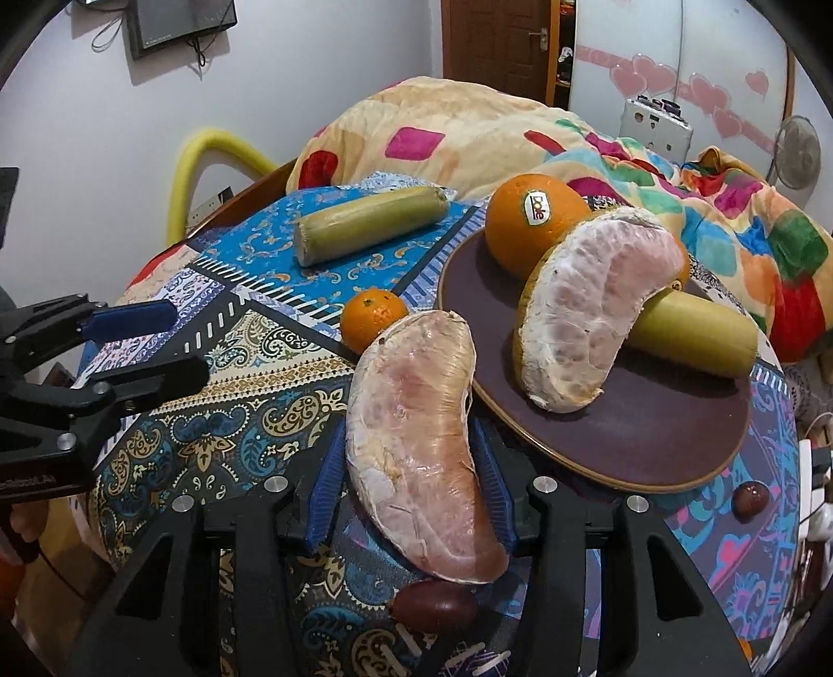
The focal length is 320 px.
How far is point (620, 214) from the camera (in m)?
0.12
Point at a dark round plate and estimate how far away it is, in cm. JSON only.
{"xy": [651, 433], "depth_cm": 11.0}
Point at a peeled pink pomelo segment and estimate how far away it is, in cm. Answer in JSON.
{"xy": [417, 438], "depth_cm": 10.3}
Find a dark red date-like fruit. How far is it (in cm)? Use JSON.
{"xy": [435, 604], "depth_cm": 7.3}
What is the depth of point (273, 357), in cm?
16.0
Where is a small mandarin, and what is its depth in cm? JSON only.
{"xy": [373, 318], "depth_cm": 14.1}
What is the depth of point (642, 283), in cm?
11.1
